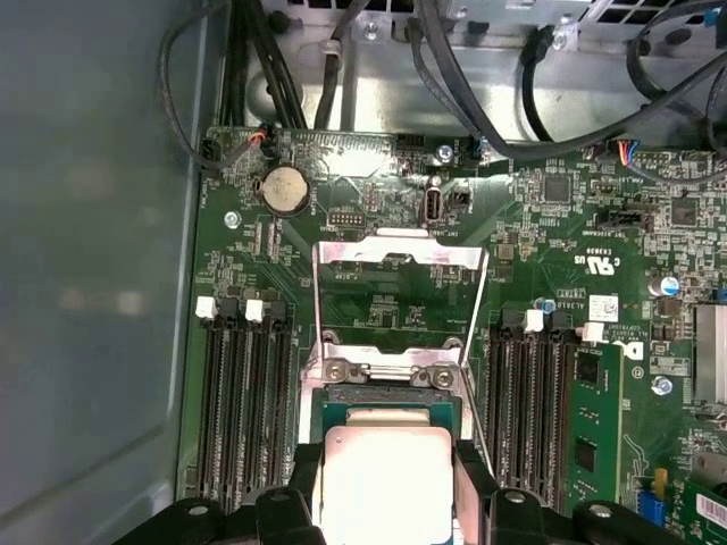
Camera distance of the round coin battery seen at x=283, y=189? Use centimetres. 19.9 cm
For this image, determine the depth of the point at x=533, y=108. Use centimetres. 21.0 cm
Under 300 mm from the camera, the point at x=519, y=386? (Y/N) Y
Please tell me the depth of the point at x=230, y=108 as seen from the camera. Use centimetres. 22.4 cm
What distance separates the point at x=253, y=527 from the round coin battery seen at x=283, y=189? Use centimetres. 13.7 cm
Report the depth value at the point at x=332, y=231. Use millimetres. 204 mm
